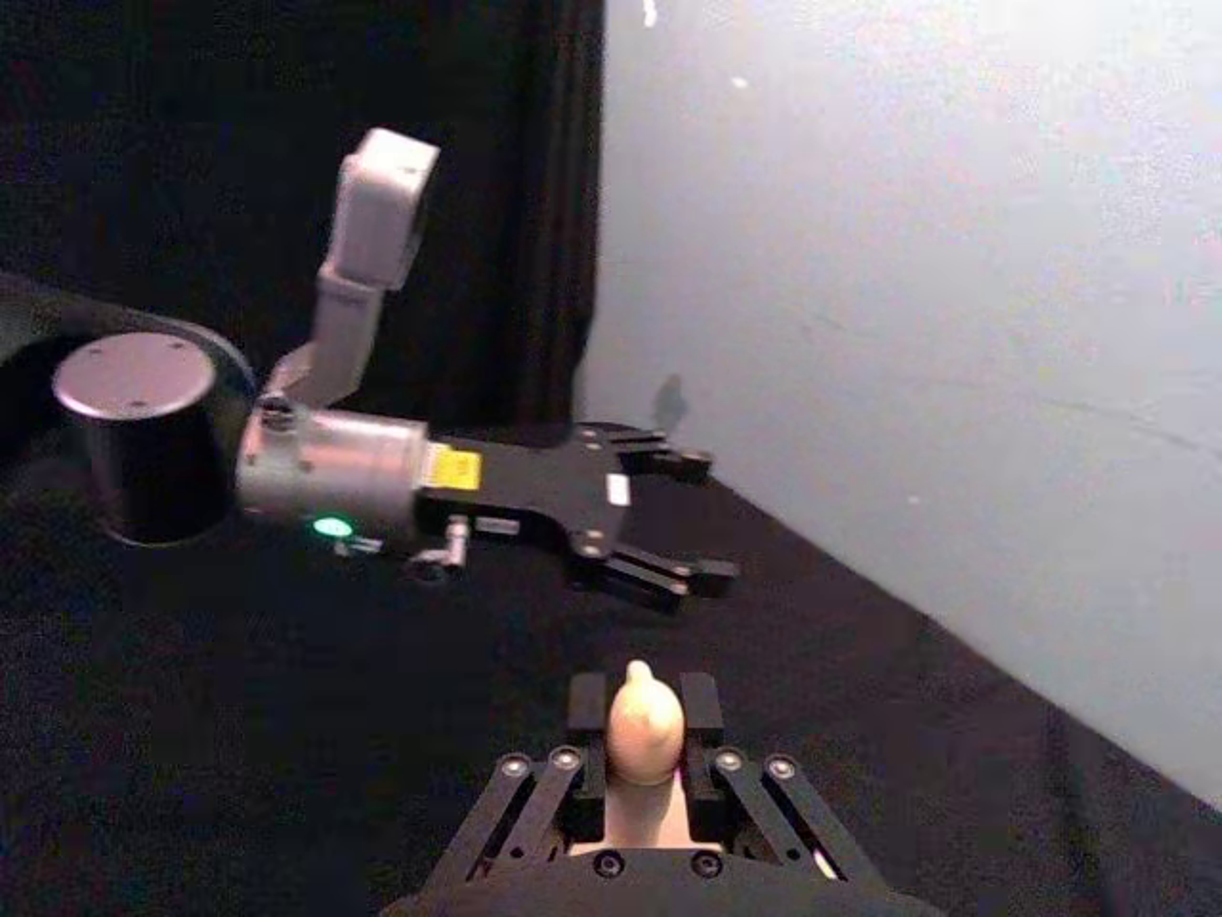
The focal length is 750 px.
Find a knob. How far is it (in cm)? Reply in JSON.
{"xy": [644, 723], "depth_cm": 14.4}
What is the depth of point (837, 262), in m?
0.605
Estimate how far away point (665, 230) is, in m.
0.818
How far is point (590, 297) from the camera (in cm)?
97.3
